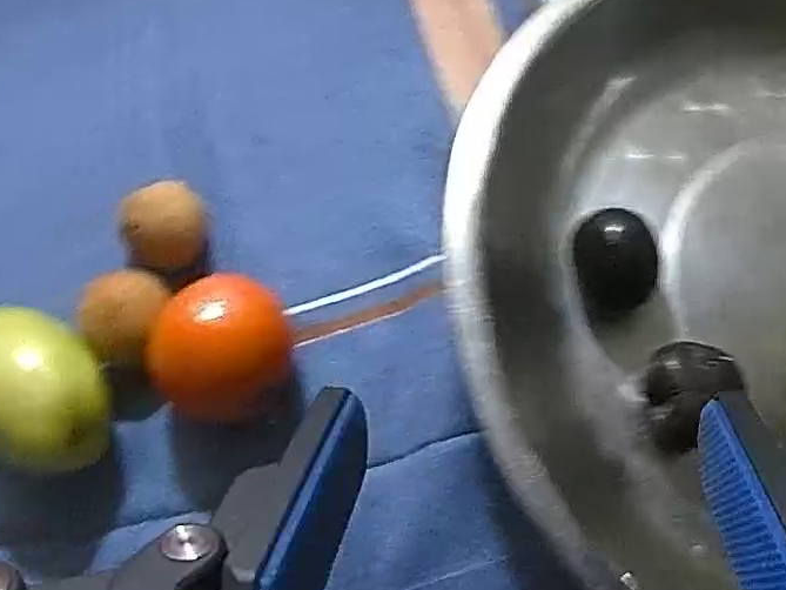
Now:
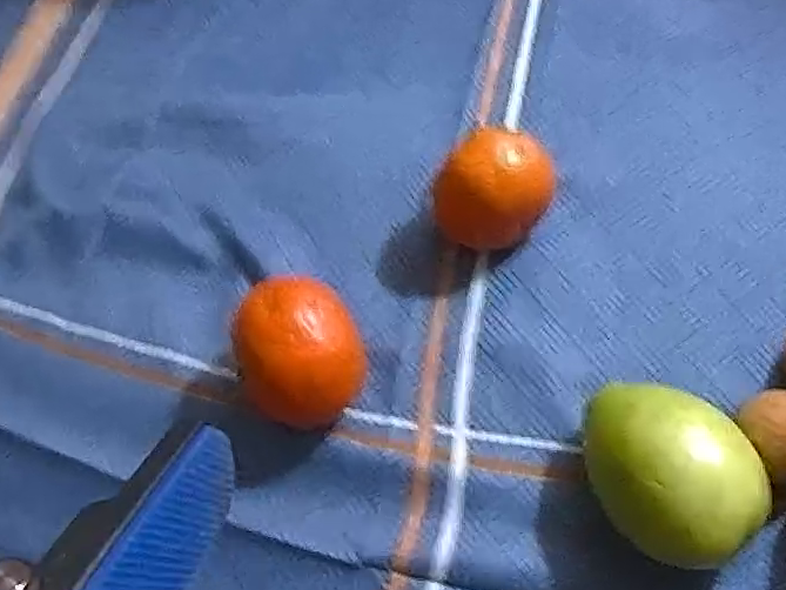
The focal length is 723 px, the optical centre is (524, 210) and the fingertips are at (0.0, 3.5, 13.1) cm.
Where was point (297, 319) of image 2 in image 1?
out of view
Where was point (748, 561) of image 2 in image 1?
[145, 452]
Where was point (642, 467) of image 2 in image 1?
out of view
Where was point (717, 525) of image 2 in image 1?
[31, 423]
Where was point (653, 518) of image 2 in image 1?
out of view
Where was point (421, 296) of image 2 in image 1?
out of view
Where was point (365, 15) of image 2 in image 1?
out of view
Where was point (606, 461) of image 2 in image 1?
out of view
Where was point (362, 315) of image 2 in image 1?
out of view
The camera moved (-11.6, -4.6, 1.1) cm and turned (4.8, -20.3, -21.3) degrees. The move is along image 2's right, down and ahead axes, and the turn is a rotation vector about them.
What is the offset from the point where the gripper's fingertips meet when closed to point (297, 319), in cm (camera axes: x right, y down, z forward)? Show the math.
In image 1: out of view, so can't triangulate
Depth by eye ≈ 17.4 cm
Right of the camera ≈ -5.7 cm
Down from the camera ≈ 2.7 cm
From the fingertips = (right, down, depth) − fingertips = (-5.7, 2.7, 17.4) − (0.0, 3.5, 13.1) = (-5.7, -0.8, 4.3) cm
If I closed now, would that point be between the fingertips? no
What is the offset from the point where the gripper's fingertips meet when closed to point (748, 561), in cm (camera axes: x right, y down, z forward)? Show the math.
In image 1: (145, 452)
Lens distortion: too large to triangulate
Depth by eye ≈ 17.2 cm
Right of the camera ≈ 6.1 cm
Down from the camera ≈ 9.5 cm
From the fingertips = (right, down, depth) − fingertips = (6.1, 9.5, 17.2) − (0.0, 3.5, 13.1) = (6.1, 6.0, 4.1) cm
If I closed now, would that point be between the fingertips? no
